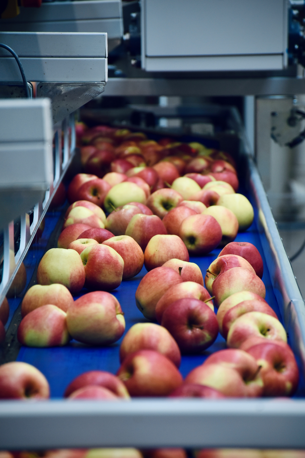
Question: The apple at (149, 374) — real length? Say it as you would aloud.
Answer: eight centimetres

